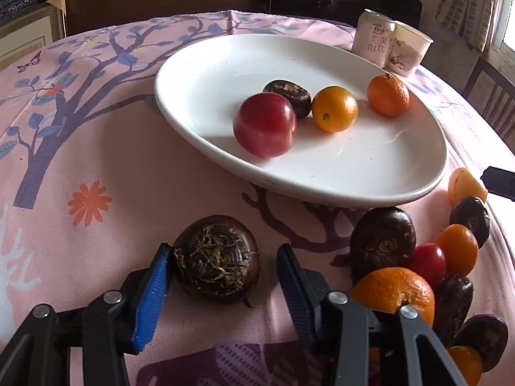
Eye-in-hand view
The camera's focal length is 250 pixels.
<question>From where this photo was taken, how far away is the white plate at 370,181?
1. 152 mm 2. 321 mm 3. 677 mm</question>
<answer>1. 152 mm</answer>
<question>Check whether the red plum at 264,123 measures more than 80 mm from side to side.
1. Yes 2. No</question>
<answer>2. No</answer>
<question>How much is the distance from the white plate at 370,181 to the red plum at 264,123?
1. 47 mm 2. 86 mm</question>
<answer>2. 86 mm</answer>
